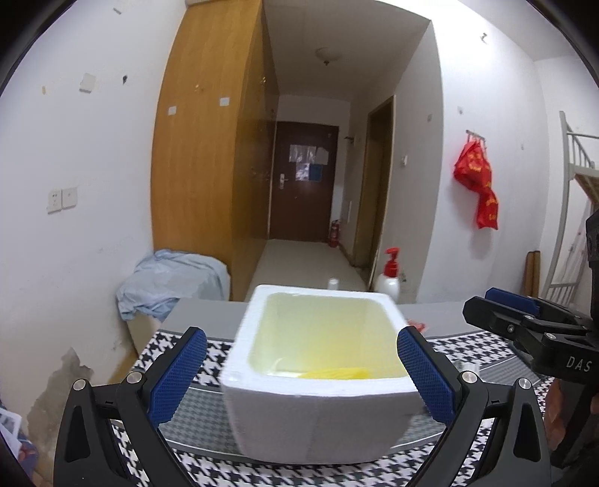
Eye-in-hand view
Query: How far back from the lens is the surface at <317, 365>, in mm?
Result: About 330 millimetres.
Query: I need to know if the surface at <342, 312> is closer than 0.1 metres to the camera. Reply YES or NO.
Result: NO
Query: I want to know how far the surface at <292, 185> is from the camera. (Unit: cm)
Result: Roughly 371.6 centimetres from the viewpoint.
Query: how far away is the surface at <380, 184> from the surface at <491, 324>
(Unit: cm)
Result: Looks like 277.0 centimetres.
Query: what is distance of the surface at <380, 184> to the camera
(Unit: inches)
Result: Looks like 100.9 inches.
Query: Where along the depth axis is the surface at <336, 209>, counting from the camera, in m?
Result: Looks like 3.879 metres.
